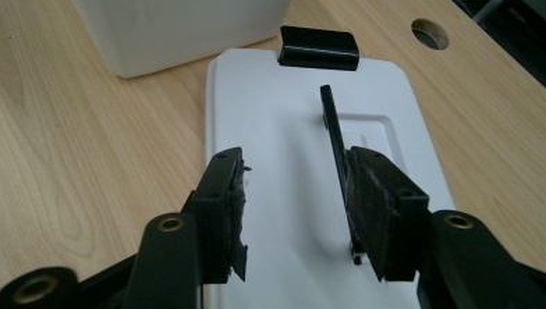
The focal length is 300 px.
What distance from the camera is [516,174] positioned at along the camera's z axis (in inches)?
11.45

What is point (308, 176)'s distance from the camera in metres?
0.211

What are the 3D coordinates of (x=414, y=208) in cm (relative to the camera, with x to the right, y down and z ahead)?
(3.3, 1.3, 7.1)

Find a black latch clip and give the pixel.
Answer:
(318, 48)

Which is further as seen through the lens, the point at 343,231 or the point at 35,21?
the point at 35,21

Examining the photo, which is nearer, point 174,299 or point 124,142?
point 174,299

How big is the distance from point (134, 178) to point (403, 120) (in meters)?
0.212

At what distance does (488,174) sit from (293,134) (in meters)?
0.198

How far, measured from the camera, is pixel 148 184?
0.206 meters

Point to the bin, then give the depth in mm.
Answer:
(178, 17), 203 mm

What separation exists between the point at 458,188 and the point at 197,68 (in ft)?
0.818

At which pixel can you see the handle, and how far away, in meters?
(332,121), 0.214 meters

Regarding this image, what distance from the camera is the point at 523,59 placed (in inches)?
60.96

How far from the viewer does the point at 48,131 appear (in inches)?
8.03

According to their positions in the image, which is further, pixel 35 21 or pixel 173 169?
pixel 35 21

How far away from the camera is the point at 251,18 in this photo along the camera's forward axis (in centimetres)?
24.2

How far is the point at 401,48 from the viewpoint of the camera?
33.2cm

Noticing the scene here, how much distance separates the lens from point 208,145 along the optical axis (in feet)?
0.692

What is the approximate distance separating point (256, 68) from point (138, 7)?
91mm

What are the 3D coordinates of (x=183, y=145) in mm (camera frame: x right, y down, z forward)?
(-66, -7, 223)
